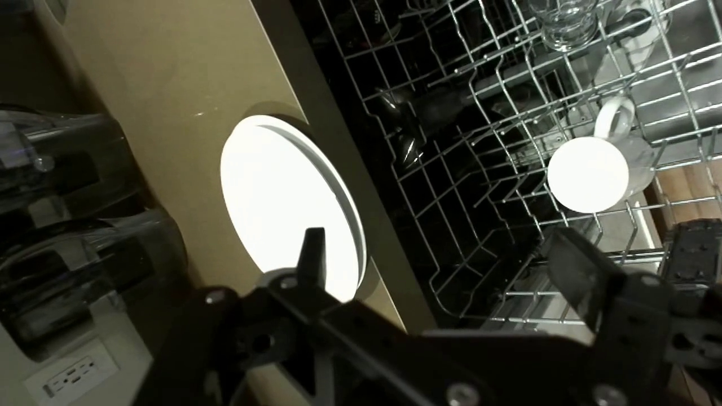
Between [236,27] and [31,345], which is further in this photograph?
[31,345]

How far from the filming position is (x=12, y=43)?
2.457ft

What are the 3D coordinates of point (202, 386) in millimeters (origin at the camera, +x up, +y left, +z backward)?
(-35, 31, -79)

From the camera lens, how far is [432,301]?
1.809 feet

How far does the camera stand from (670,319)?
0.093 metres

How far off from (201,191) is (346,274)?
305 millimetres

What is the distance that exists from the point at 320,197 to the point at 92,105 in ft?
1.972

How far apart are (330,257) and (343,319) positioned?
0.976 ft

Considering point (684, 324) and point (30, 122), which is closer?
point (684, 324)

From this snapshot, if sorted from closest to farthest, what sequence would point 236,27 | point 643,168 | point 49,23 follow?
1. point 236,27
2. point 643,168
3. point 49,23

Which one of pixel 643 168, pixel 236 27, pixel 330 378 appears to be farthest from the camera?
pixel 643 168

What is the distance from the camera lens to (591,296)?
0.132m

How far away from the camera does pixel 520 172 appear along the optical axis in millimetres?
612

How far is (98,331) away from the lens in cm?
77.5

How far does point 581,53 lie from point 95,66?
2.267 feet

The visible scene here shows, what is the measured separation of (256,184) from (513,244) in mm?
422

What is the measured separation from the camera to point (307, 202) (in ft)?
1.253

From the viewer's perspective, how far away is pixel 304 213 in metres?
0.395

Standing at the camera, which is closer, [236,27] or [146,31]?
[236,27]

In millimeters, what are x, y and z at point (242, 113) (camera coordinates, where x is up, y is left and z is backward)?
(92, 123, -419)

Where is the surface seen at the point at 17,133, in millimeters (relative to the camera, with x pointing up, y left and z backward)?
(104, 511, -611)

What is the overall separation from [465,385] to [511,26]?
0.565 metres

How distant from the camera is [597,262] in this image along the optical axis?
13.0 cm
